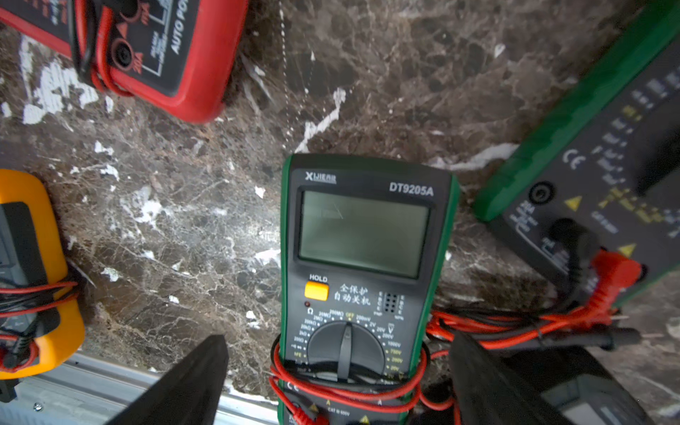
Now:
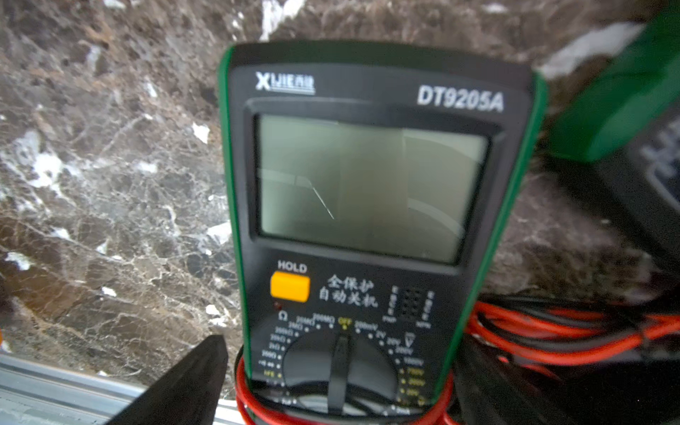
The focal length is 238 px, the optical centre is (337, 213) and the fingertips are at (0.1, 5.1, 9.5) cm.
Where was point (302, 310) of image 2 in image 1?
[322, 307]
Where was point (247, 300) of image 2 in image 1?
[287, 300]
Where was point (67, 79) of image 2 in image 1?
[178, 157]
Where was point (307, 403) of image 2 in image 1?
[322, 378]
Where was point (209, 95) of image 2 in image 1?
[267, 170]
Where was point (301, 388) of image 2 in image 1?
[319, 366]
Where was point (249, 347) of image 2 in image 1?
[285, 334]
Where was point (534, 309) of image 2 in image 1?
[478, 314]
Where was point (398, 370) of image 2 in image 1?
[385, 351]
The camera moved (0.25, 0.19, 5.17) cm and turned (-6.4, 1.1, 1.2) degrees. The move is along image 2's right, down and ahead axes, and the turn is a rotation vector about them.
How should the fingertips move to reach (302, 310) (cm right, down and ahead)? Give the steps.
In image 1: (322, 307)
Lens distortion: small, but non-square pixels can throw off triangulation
Estimated depth ≈ 8.2 cm
Right of the camera ≈ -1.2 cm
Down from the camera ≈ 3.1 cm
From the fingertips = (right, down, depth) - fingertips = (-1.2, 3.1, 8.2) - (0.1, 5.1, 9.5) = (-1.3, -2.0, -1.3) cm
Between the fingers? no
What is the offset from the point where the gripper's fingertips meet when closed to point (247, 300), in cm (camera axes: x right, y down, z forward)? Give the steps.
In image 1: (287, 300)
Lens distortion: small
Corrected for the turn = (287, 300) rotated by (6.4, -1.1, -1.2) degrees = (285, 272)
Shift in x = 285 - 247 = 38 px
Pixels from centre = 285 - 337 = -52 px
Depth = (focal length · move right - pixels from centre · move ahead) / shift = (238 · 0.25 - (-52) · 5.17) / 38 = (59.5 - (-268.84)) / 38 = 328.34 / 38 = 8.6 cm
Right of the camera ≈ -3.3 cm
Down from the camera ≈ 3.0 cm
From the fingertips = (right, down, depth) - fingertips = (-3.3, 3.0, 8.6) - (0.1, 5.1, 9.5) = (-3.4, -2.1, -0.9) cm
Between the fingers? no
